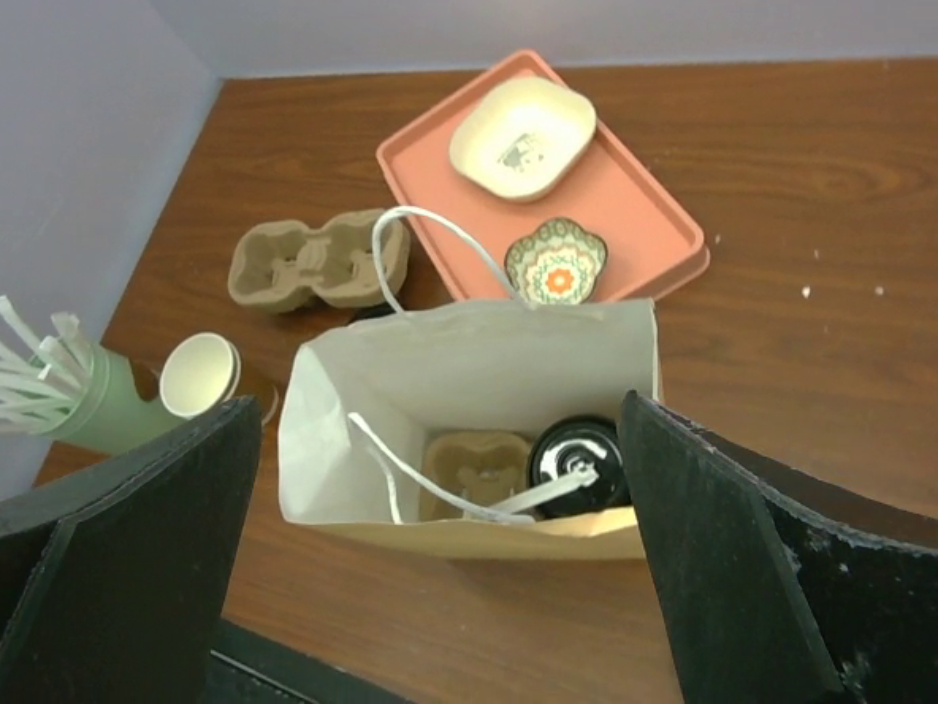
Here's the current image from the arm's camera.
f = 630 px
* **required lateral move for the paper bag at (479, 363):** right
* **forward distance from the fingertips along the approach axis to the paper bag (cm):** 17
